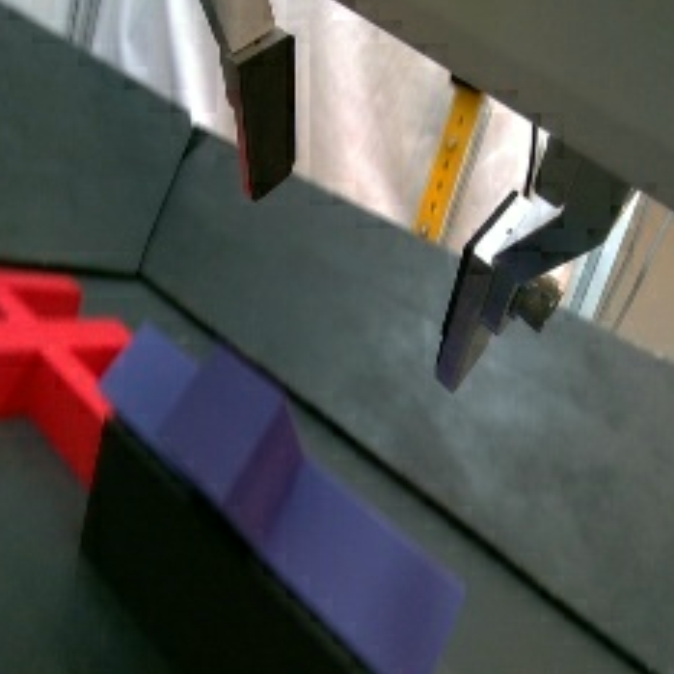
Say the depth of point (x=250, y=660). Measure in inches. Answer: 5.8 inches.
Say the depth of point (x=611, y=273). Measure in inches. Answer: 18.5 inches.
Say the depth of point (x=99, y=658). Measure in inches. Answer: 6.1 inches.
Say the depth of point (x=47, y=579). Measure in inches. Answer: 6.7 inches.
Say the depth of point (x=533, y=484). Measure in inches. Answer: 13.9 inches.
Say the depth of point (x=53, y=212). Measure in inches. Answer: 16.9 inches.
